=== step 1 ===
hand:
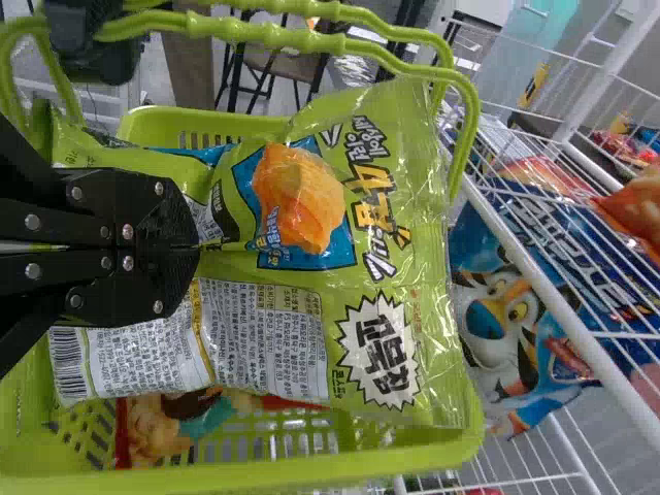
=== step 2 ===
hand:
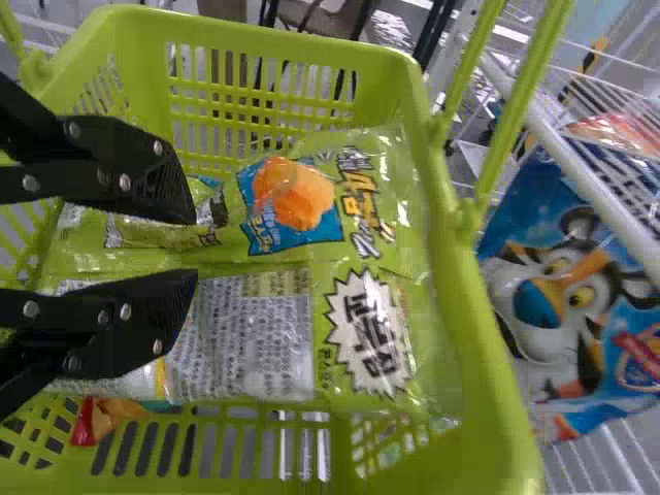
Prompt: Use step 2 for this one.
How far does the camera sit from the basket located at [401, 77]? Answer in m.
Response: Maybe 0.316 metres.

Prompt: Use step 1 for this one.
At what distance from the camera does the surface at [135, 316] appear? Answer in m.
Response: The depth is 0.132 metres.

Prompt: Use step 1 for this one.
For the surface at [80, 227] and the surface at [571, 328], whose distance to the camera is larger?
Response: That would be the surface at [571, 328].

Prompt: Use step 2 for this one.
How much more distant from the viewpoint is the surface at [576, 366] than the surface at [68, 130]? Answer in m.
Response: About 0.240 metres further away.

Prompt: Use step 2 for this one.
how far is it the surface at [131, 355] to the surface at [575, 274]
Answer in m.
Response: 0.372 metres or so.

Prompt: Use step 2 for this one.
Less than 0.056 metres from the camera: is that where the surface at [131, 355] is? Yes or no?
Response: no

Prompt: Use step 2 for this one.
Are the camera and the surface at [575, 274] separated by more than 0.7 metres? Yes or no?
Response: no

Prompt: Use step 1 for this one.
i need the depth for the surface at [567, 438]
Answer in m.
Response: I'd estimate 0.501 metres.

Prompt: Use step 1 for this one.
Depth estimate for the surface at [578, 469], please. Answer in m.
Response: 0.488 metres.

